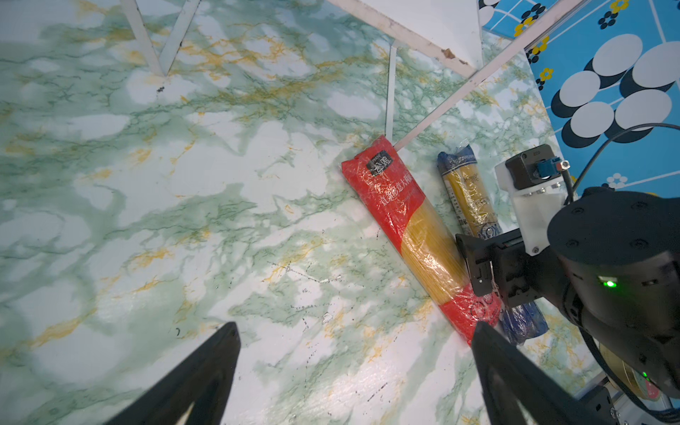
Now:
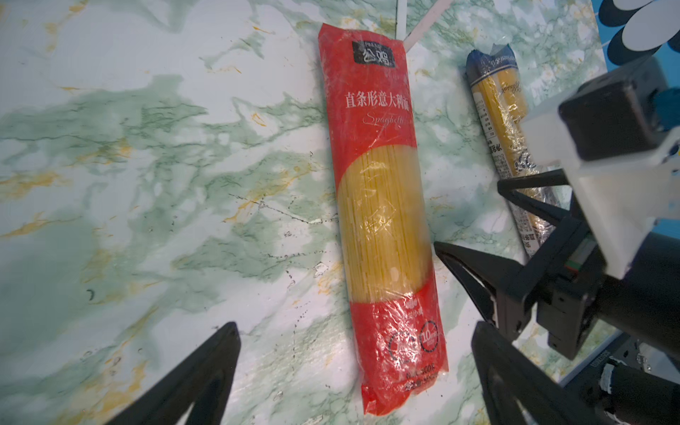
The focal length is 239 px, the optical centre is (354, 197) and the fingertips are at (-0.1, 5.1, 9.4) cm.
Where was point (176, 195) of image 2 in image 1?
[234, 263]
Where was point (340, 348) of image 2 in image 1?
[339, 382]
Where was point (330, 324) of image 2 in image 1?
[333, 362]
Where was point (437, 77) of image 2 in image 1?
[416, 169]
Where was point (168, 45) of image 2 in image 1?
[236, 163]
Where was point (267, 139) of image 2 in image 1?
[294, 222]
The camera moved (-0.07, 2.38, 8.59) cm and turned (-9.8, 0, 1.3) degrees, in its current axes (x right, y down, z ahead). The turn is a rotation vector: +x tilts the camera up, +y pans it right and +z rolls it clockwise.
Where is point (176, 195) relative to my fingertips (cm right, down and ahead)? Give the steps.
Same point in image 1: (234, 263)
Lens distortion: small
Without the rotation = (234, 263) rotated by (9.8, 0, -1.3) degrees = (239, 223)
Disparity in x = 239 - 176 = 63 px
Pixels from centre = 239 - 354 = -115 px
Depth = (focal length × move right - pixels from centre × move ahead) / disparity = (239 × (-0.07) - (-115) × 8.59) / 63 = (-16.73 - (-987.85)) / 63 = 971.12 / 63 = 15.4 cm
Right of the camera = (x - centre x) × depth / focal length = (176 - 354) × 15.4 / 239 = -11.5 cm
Down from the camera = (y - centre y) × depth / focal length = (195 - 197) × 15.4 / 239 = -0.1 cm
From the fingertips = (right, down, depth) - fingertips = (-11.5, -0.1, 15.4) - (-0.1, 5.1, 9.4) = (-11.4, -5.2, 6.0) cm
If I closed now, would that point be between the fingertips? no
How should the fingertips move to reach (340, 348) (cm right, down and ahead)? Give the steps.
Same point in image 1: (339, 382)
Lens distortion: small, but non-square pixels can throw off triangulation
Estimated depth ≈ 19.0 cm
Right of the camera ≈ -1.1 cm
Down from the camera ≈ 11.4 cm
From the fingertips = (right, down, depth) - fingertips = (-1.1, 11.4, 19.0) - (-0.1, 5.1, 9.4) = (-1.0, 6.3, 9.6) cm
If I closed now, would that point be between the fingertips? no
